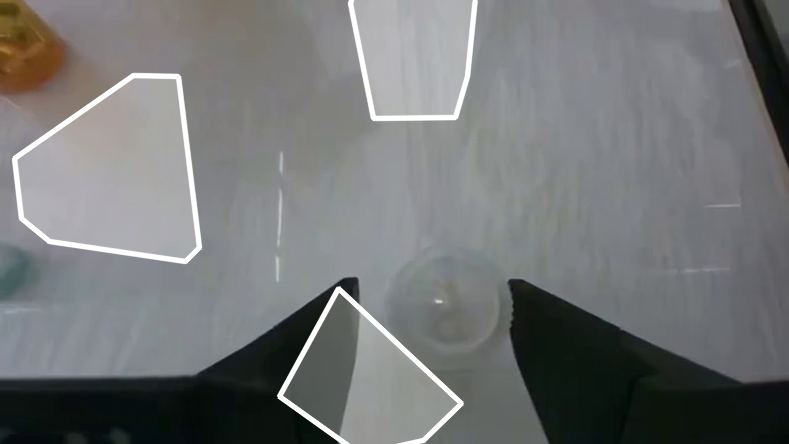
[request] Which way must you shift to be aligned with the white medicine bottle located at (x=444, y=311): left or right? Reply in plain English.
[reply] I'm going with right.
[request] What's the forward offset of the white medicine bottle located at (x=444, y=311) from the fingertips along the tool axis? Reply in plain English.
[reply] Estimated 61 mm.
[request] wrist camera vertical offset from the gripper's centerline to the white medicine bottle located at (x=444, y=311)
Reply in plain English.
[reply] 43 mm down in the wrist view.
